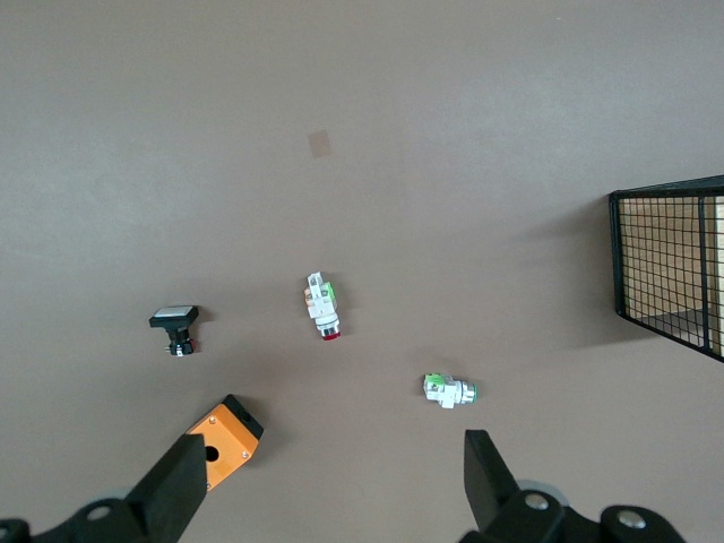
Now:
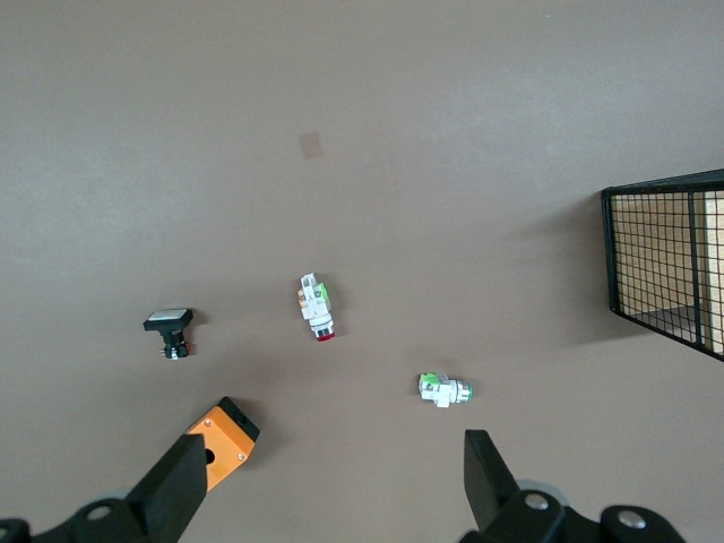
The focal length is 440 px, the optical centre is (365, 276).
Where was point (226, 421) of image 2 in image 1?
[231, 419]
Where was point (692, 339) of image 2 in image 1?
[700, 344]
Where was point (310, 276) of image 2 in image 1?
[317, 275]
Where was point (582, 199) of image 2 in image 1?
[590, 202]
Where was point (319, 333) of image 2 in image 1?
[325, 332]
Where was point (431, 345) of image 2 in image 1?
[437, 346]
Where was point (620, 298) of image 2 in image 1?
[626, 301]
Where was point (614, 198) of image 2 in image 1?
[622, 201]
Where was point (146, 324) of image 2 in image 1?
[152, 320]
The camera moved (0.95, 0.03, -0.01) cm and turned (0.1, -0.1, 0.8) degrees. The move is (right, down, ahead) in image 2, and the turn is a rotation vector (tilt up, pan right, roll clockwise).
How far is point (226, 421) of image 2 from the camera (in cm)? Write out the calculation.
Match in image 1: (231, 419)
Lens distortion: small
Without the rotation = (231, 419) rotated by (-0.1, 0.1, -0.8) degrees = (234, 422)
Parallax in x = 234 - 226 = 8 px, too small to triangulate
Estimated depth ≈ 54.0 cm
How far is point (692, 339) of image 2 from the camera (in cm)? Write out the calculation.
Match in image 1: (700, 344)
Lens distortion: small
Without the rotation = (700, 344) rotated by (-0.1, 0.1, -0.8) degrees = (702, 340)
Parallax in x = 702 - 692 = 10 px
Pixels from centre = 702 - 365 = 337 px
Depth = (focal length × move right - pixels from centre × move ahead) / parallax = (440 × 0.95 - 337 × (-0.01)) / 10 = (418 - (-3.37)) / 10 = 421.37 / 10 = 42.1 cm
